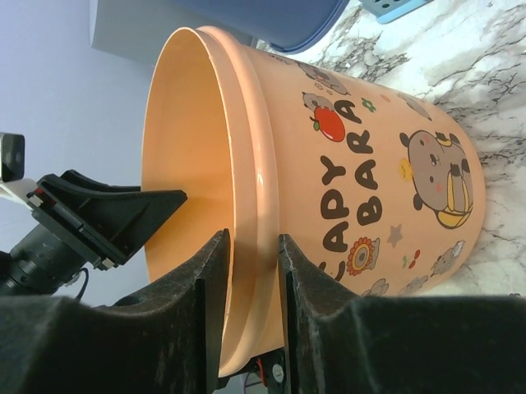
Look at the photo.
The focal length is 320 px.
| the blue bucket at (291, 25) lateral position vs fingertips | Right: 44 mm |
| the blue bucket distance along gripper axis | 398 mm |
